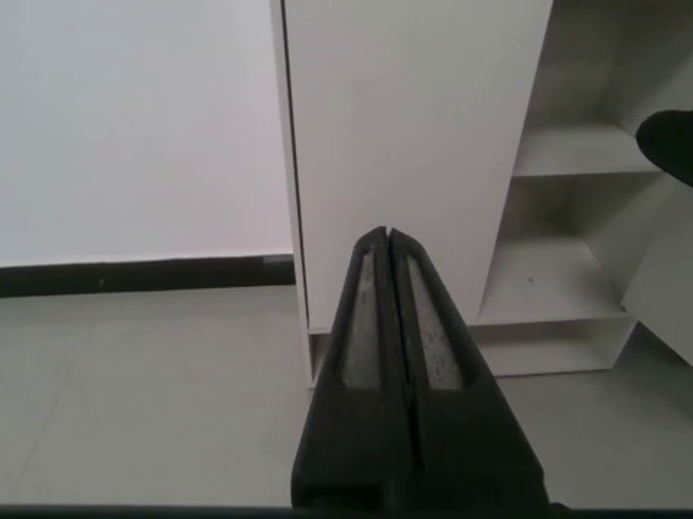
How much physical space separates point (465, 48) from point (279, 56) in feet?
0.580

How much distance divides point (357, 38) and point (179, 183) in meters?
0.463

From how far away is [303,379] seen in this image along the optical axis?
0.762m

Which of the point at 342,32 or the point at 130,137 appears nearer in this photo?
the point at 342,32

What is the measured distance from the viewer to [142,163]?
76.1cm

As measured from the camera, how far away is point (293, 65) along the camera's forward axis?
1.441 ft

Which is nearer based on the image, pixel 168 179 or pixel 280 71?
pixel 280 71

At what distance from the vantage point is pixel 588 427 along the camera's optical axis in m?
0.723

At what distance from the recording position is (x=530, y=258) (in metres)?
0.792

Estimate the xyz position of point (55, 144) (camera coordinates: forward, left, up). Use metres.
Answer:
(0.733, 0.458, 0.180)

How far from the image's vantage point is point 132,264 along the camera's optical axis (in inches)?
33.64

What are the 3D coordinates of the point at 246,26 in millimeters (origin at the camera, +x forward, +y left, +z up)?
(661, 142, 329)

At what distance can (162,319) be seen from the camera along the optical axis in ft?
2.793

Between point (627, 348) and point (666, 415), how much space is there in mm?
132

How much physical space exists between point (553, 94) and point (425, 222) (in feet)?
1.240

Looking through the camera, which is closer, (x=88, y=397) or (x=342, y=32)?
(x=342, y=32)

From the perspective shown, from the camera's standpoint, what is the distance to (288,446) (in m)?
0.681

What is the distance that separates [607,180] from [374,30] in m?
0.509

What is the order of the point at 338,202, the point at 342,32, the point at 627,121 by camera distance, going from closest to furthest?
the point at 342,32, the point at 338,202, the point at 627,121

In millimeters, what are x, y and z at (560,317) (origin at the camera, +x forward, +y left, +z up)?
(707, -326, -89)

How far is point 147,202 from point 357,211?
435 millimetres

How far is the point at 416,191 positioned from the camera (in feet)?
1.767

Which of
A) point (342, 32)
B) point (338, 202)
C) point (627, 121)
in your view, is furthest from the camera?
point (627, 121)
